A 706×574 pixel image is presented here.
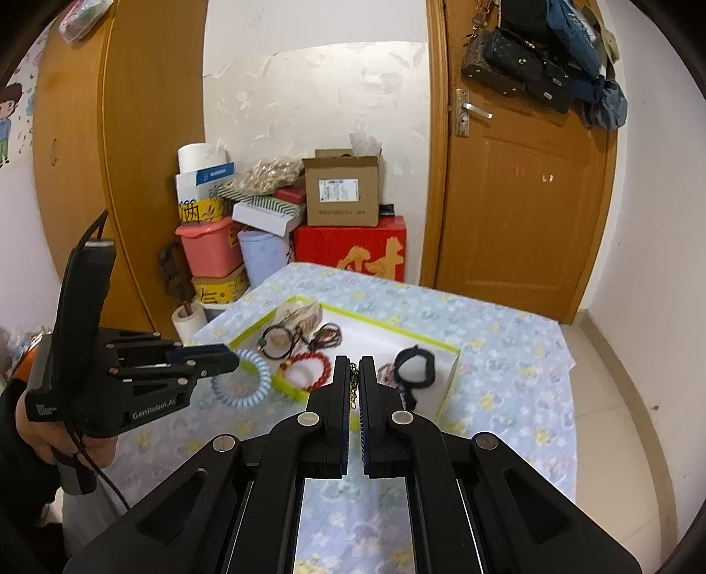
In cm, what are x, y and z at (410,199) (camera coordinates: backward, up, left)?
(-98.9, 37.5, -22.9)

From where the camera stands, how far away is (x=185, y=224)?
0.85 metres

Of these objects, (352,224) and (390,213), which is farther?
(390,213)

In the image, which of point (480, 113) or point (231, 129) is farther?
point (231, 129)

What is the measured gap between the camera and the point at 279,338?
37.0 cm

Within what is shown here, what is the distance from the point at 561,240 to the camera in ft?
3.02

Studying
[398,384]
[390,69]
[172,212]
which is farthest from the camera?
[172,212]

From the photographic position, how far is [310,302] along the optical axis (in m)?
0.42

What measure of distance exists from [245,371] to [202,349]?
162 mm

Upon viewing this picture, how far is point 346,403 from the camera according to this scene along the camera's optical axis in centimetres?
9.0

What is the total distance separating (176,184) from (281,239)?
1.632ft

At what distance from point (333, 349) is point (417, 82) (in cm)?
95.4

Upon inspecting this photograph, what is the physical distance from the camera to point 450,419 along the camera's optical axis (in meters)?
0.28

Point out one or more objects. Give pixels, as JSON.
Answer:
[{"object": "gold chain", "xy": [353, 386]}]

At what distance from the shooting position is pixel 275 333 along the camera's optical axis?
367 millimetres

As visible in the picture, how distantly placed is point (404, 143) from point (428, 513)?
1048 millimetres

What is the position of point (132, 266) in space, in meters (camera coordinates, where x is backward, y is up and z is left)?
(-0.674, 0.098, 0.720)

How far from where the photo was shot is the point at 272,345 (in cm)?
38.8
